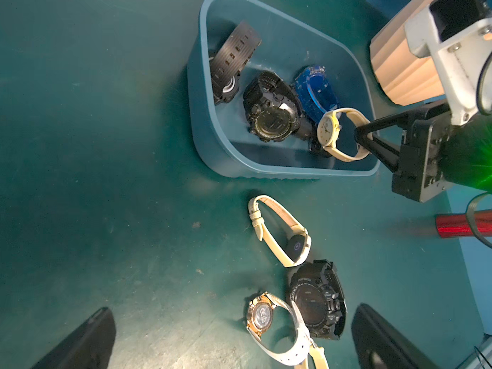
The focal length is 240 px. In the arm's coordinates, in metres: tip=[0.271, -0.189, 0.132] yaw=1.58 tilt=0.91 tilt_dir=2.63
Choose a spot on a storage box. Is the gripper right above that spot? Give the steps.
Storage box: at (229, 160)
Where the gripper would land: (156, 272)
Error right in the image ≈ 0.037 m
Error up in the image ≈ 0.081 m
Image right, in the arm's axes = (cos(yaw), sin(yaw)) = (cos(1.58), sin(1.58)) = (-0.009, 1.000)
Image up, in the arm's axes = (-sin(yaw), cos(yaw)) = (-1.000, -0.009)
Move = error right × image right + error up × image up = 0.037 × (-0.009, 1.000) + 0.081 × (-1.000, -0.009) = (-0.081, 0.036) m
Target = tip + move = (0.271, -0.189) + (-0.081, 0.036) = (0.190, -0.153) m
Length of the move = √((-0.081)² + 0.036²) = 0.089 m
Lined up (within 0.02 m)? 0.089 ≥ 0.02, so no
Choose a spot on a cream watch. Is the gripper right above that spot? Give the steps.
Cream watch: at (327, 129)
Where the gripper would land: (156, 272)
Error right in the image ≈ 0.157 m
Error up in the image ≈ 0.132 m
Image right, in the arm's axes = (cos(yaw), sin(yaw)) = (cos(1.58), sin(1.58)) = (-0.009, 1.000)
Image up, in the arm's axes = (-sin(yaw), cos(yaw)) = (-1.000, -0.009)
Move = error right × image right + error up × image up = 0.157 × (-0.009, 1.000) + 0.132 × (-1.000, -0.009) = (-0.133, 0.156) m
Target = tip + move = (0.271, -0.189) + (-0.133, 0.156) = (0.138, -0.033) m
Length of the move = √((-0.133)² + 0.156²) = 0.205 m
Lined up (within 0.02 m)? 0.205 ≥ 0.02, so no
